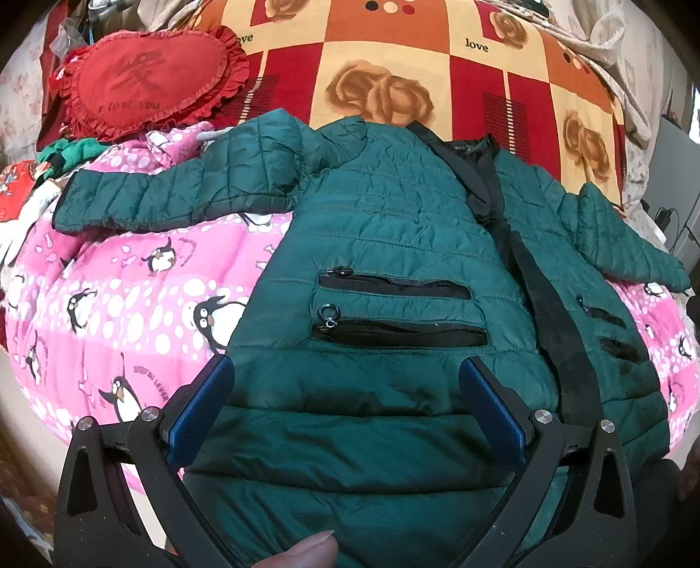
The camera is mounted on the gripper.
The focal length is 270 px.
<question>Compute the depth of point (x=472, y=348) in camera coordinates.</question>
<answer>15.2 centimetres</answer>
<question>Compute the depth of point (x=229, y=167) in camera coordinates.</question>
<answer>27.4 centimetres</answer>
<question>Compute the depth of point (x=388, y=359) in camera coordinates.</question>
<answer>14.5 centimetres</answer>
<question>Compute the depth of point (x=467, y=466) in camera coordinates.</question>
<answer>9.3 centimetres</answer>
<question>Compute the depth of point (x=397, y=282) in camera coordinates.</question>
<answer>19.4 centimetres</answer>
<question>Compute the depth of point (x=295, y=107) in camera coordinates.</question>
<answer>42.8 centimetres</answer>
